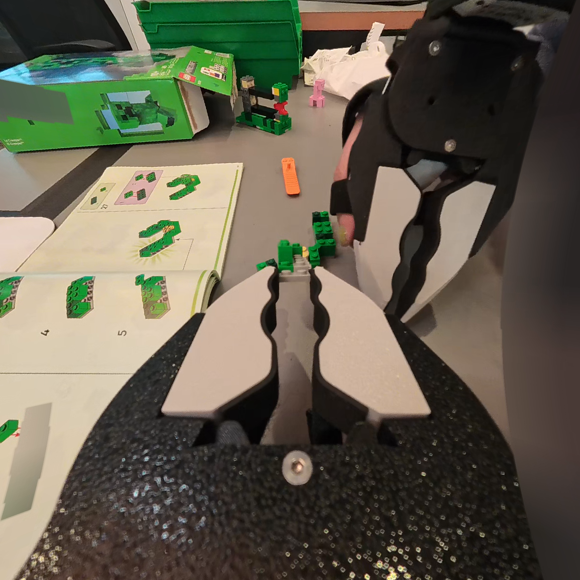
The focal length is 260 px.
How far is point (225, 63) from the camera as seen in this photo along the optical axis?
435mm

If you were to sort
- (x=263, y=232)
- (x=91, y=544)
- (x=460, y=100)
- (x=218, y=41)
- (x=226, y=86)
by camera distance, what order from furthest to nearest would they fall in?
(x=218, y=41) > (x=226, y=86) > (x=263, y=232) > (x=460, y=100) > (x=91, y=544)

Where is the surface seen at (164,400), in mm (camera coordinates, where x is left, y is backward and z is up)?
(31, -66, -28)

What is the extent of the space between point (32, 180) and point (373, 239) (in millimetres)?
434

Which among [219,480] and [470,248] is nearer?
[219,480]

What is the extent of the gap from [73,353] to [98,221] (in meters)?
0.17

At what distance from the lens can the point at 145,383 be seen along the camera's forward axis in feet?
0.23

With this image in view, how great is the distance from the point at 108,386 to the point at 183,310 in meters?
0.06

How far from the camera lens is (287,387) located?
6.41 inches

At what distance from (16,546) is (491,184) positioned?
0.29m

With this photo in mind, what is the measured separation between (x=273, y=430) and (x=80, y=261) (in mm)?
225

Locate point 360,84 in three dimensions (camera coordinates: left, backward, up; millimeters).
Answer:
(-128, -455, 366)

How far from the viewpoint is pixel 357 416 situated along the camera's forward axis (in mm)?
66

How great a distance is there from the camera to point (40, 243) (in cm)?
25.2

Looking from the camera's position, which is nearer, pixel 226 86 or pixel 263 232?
pixel 263 232

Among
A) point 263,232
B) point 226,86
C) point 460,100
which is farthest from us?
point 226,86

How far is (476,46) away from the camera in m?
0.12

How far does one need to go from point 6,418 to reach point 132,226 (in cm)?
18.0

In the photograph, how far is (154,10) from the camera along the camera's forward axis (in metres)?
0.46

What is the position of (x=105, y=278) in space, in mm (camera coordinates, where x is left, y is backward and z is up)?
(132, -189, 8)

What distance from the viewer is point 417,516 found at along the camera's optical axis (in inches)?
1.70

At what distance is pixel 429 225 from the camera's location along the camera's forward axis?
153 mm
